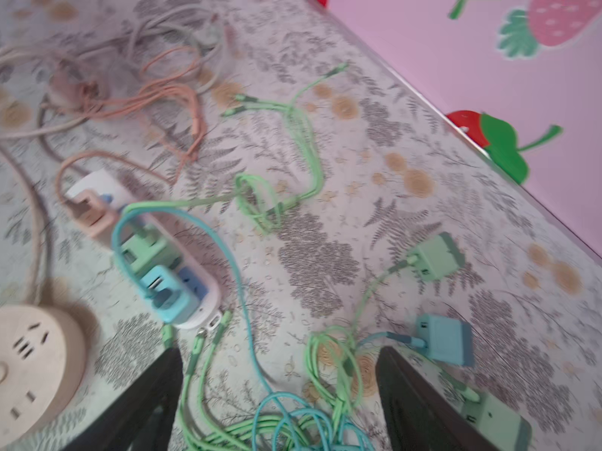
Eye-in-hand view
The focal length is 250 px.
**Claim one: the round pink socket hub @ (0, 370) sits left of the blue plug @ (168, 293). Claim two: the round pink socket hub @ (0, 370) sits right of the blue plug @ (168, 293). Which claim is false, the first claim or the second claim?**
the second claim

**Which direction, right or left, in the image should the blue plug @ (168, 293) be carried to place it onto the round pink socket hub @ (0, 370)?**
left

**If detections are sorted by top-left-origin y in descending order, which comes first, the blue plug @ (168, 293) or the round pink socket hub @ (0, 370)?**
the round pink socket hub

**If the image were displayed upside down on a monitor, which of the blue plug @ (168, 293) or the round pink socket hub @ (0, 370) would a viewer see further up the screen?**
the round pink socket hub

